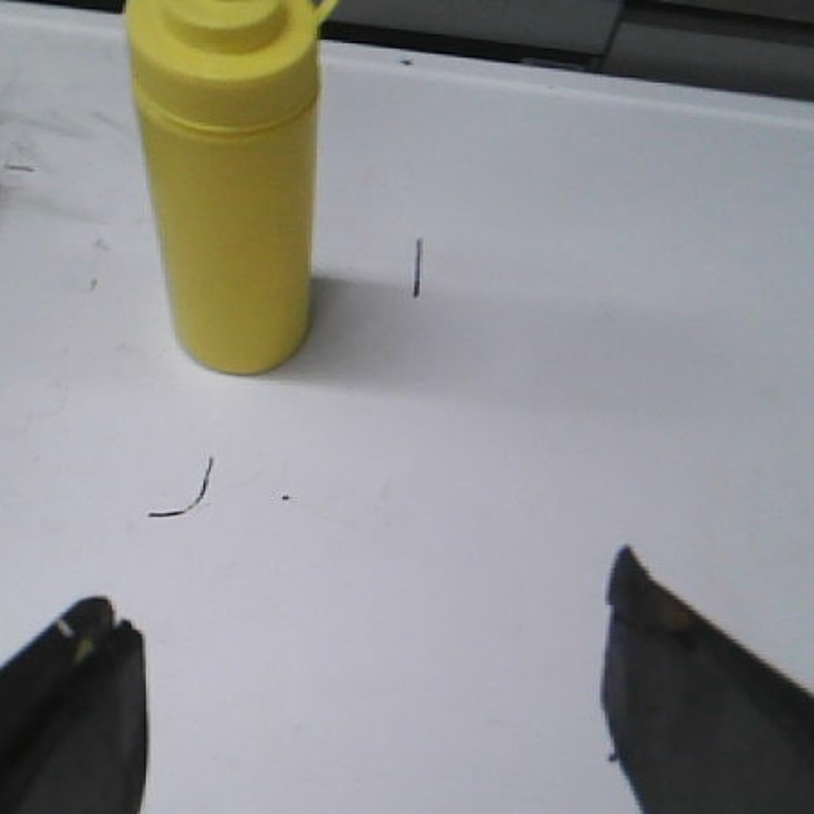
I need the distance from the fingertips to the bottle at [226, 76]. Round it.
0.20 m
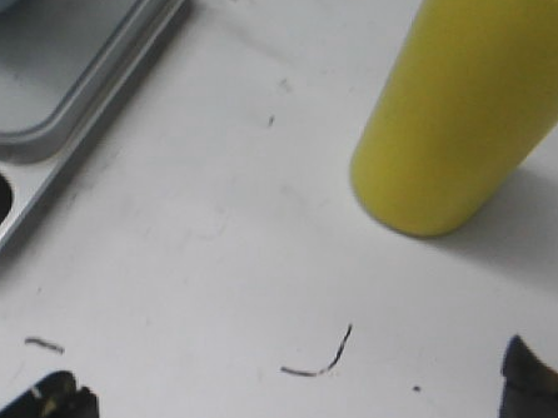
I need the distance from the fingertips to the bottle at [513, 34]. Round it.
0.12 m
